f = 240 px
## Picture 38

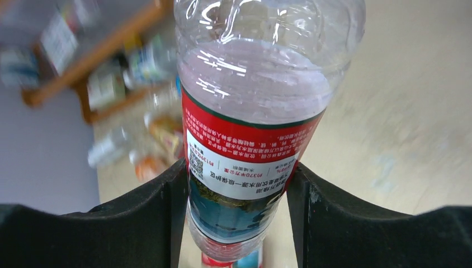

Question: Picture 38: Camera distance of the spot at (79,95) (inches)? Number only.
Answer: 27.9

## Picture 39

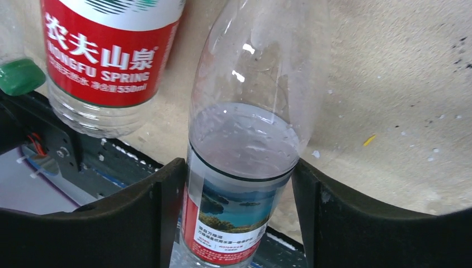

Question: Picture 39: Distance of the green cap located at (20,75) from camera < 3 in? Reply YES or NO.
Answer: NO

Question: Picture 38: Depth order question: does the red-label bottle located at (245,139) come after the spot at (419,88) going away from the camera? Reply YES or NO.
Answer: NO

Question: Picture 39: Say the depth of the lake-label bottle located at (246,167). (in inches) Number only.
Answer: 4.3

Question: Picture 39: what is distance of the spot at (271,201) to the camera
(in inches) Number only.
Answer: 4.9

